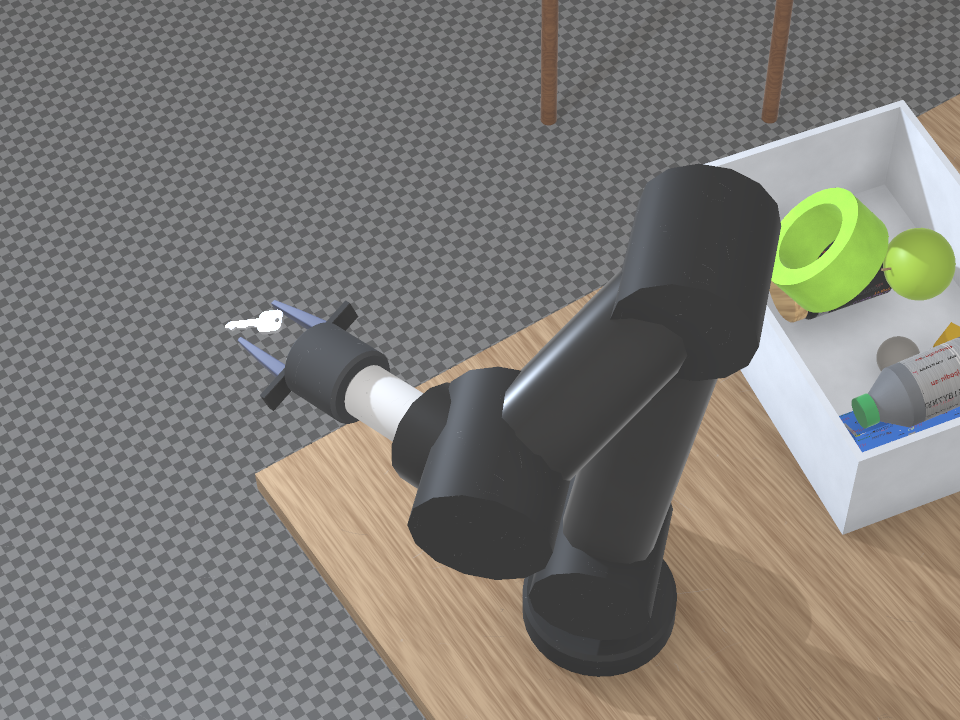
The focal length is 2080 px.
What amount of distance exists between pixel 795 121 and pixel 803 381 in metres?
1.725

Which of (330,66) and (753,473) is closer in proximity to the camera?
(753,473)

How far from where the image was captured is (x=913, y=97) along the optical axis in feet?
11.819

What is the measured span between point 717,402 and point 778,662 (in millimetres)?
293

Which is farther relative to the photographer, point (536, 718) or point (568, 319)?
point (568, 319)

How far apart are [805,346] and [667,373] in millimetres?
628

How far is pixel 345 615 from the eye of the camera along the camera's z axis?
2.989 meters

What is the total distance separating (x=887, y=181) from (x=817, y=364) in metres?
0.256

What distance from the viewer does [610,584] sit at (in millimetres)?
1753

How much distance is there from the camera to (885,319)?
2.103 meters

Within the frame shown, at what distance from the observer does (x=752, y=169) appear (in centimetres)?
210.4

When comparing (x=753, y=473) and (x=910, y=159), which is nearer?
(x=753, y=473)

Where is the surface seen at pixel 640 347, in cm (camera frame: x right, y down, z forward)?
(11.3, -0.9, 146.8)

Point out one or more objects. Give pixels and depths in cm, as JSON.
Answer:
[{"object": "key", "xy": [262, 323], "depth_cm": 166.8}]

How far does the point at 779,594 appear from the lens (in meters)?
1.912

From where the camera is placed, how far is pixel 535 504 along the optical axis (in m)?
1.460

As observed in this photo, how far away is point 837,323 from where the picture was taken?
210.1 cm

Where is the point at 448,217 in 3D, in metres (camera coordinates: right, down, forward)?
(-0.052, -0.237, 3.452)
